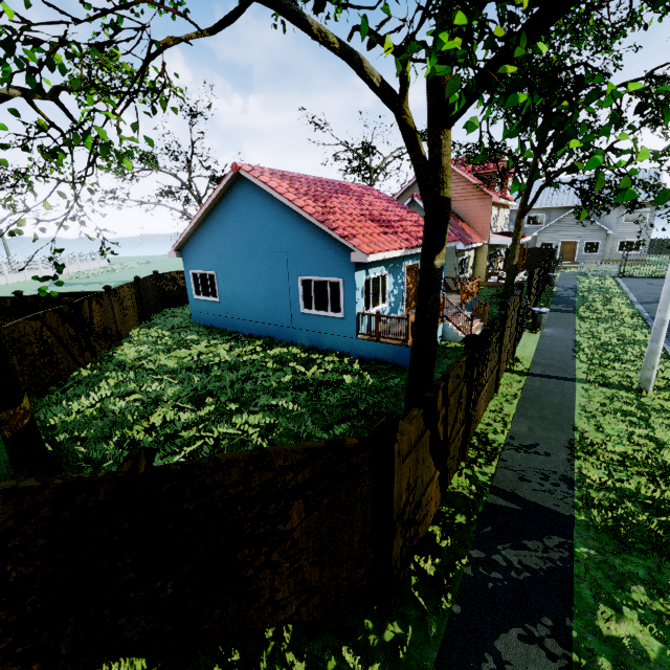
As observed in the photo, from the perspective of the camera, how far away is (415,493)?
4.35m

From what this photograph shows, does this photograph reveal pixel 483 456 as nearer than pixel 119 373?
Yes

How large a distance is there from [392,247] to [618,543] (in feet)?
31.2

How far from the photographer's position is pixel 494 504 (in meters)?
5.71

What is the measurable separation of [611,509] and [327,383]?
7.15m

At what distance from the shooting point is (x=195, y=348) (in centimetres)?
1416

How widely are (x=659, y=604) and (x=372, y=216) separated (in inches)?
528

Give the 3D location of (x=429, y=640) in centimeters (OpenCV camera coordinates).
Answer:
(111, 356, 391)

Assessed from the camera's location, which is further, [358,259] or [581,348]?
[581,348]

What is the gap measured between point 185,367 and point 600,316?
19456mm

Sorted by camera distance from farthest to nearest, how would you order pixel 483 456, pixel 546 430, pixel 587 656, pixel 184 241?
pixel 184 241
pixel 546 430
pixel 483 456
pixel 587 656

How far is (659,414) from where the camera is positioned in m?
8.18

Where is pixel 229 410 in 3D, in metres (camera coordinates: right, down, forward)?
(-2.91, 2.10, 9.27)

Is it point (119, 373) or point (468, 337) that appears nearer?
point (468, 337)

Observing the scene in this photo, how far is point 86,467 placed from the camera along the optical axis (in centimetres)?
668

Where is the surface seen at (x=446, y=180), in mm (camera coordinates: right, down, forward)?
(2012, -2787, 6047)

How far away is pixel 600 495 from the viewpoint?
5.83m

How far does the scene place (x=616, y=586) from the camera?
14.3 feet

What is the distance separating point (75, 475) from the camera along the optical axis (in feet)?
10.1

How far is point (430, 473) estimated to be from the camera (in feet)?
16.0

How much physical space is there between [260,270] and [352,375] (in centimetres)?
620

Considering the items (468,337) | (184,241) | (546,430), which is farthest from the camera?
(184,241)

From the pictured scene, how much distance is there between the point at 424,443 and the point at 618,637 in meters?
2.98
